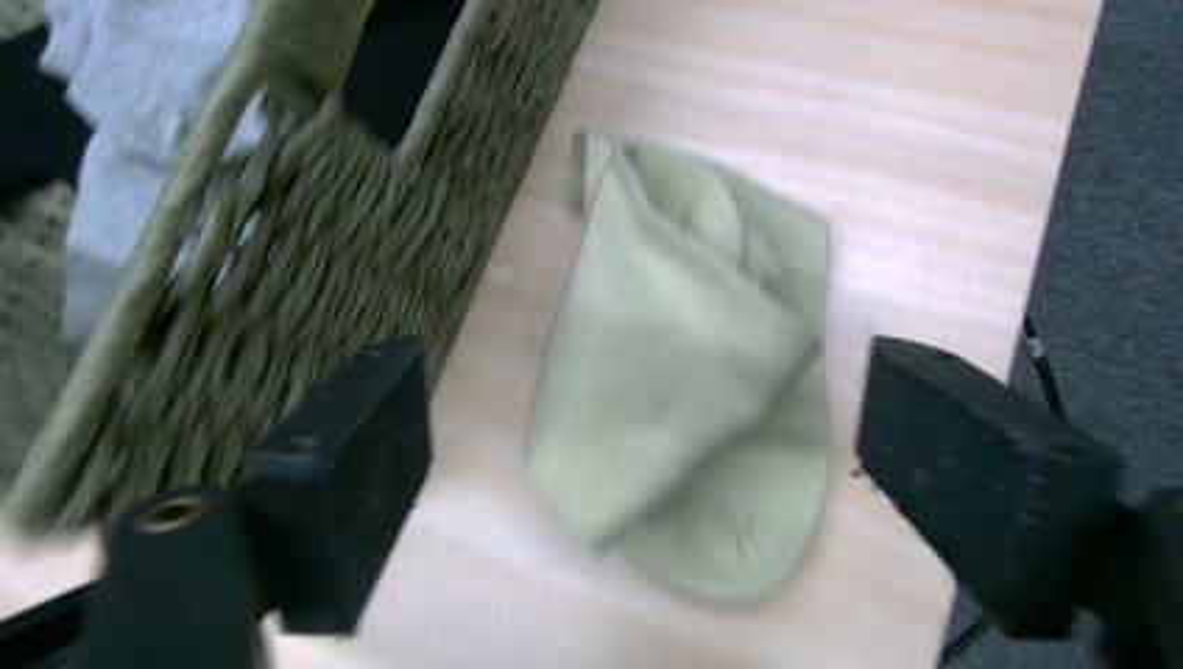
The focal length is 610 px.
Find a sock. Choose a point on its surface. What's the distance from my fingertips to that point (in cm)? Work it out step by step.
Where the fingertips would meet: pixel (638, 369), depth ≈ 11.2 cm
Sock: pixel (682, 405), depth ≈ 15.4 cm
Ahead = object depth - fingertip depth = 15.4 - 11.2 = 4.2 cm
Right of the fingertips ≈ 1.4 cm
Down from the fingertips ≈ 1.2 cm
Total distance = √(ahead² + right² + down²) = √(4.2² + 1.4² + 1.2²) = 4.6 cm
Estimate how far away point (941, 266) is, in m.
0.189
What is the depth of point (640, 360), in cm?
15.6
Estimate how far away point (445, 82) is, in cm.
15.3
